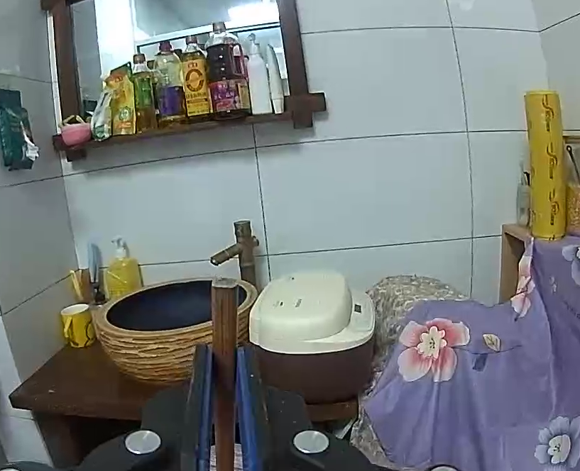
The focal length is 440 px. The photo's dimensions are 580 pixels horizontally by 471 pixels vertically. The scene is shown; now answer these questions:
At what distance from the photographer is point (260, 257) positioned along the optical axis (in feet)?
3.97

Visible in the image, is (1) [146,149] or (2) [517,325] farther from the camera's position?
(1) [146,149]

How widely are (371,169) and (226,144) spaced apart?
1.296ft

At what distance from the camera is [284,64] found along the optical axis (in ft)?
3.61

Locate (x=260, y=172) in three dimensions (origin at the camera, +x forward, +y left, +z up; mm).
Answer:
(1165, 78, 171)

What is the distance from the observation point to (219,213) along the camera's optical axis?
119.0 centimetres

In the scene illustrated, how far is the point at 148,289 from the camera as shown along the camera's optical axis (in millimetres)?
1104

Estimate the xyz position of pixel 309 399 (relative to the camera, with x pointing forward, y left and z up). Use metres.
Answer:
(0.769, -0.043, -0.301)

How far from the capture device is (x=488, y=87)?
109.6cm

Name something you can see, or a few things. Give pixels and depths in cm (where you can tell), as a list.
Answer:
- rice cooker (312, 335): 73.0 cm
- brown wooden chopstick (223, 328)

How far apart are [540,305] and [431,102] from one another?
59.4cm

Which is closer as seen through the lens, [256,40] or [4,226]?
[4,226]

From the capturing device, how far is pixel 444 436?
2.326 ft

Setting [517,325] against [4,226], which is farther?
[4,226]

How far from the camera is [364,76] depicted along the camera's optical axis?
43.52 inches

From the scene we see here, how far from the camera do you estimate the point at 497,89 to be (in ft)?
3.59

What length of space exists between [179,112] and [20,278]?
1.934ft

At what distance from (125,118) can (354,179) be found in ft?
2.06
